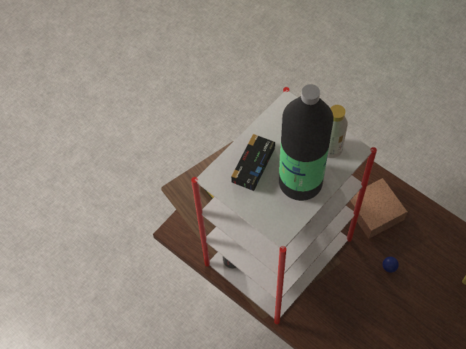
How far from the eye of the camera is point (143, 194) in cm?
269.4

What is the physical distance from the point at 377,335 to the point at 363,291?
11.5cm

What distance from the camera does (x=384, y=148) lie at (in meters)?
2.76

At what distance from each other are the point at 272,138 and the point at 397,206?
1.714ft

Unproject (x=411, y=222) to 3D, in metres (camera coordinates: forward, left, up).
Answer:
(1.944, -0.462, -0.124)

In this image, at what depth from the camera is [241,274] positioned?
6.171 feet

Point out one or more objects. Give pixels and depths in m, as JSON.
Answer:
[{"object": "bottle", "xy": [304, 145], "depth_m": 1.286}, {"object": "box", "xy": [253, 162], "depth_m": 1.487}]

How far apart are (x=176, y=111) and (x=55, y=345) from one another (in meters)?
0.97

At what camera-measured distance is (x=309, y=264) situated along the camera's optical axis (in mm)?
1729

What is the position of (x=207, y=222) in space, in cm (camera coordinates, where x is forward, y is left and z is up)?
(195.8, 6.6, -12.6)

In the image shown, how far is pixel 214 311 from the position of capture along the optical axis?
2.48 meters

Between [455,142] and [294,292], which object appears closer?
[294,292]

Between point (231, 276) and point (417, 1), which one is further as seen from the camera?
point (417, 1)

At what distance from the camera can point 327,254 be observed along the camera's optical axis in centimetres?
190.1

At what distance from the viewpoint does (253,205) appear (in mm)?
1472

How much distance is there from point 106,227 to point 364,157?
1344 millimetres

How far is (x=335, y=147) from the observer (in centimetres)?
148.2

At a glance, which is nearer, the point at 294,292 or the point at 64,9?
the point at 294,292
